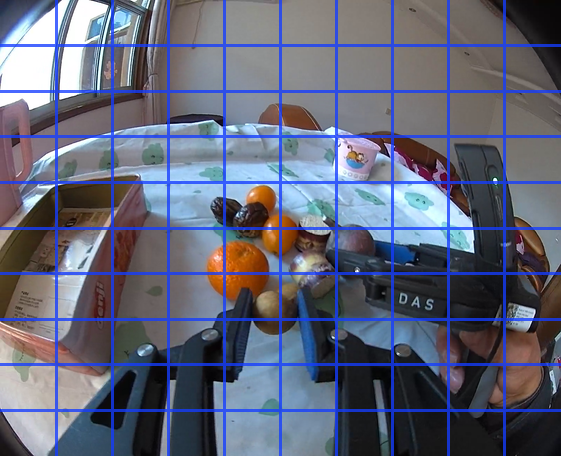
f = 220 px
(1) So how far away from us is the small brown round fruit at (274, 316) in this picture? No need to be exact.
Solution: 0.1 metres.
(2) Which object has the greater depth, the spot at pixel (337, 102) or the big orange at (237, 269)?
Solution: The spot at pixel (337, 102).
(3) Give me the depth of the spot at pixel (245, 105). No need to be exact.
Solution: 2.1 metres.
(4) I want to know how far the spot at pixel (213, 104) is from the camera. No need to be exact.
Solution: 2.0 metres.
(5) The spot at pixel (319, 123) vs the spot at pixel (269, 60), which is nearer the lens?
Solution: The spot at pixel (269, 60).
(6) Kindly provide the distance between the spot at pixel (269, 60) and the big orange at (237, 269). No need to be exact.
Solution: 2.6 metres.
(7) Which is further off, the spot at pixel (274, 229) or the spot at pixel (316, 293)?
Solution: The spot at pixel (274, 229).
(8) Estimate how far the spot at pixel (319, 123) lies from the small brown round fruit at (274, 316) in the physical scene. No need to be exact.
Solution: 2.7 metres.
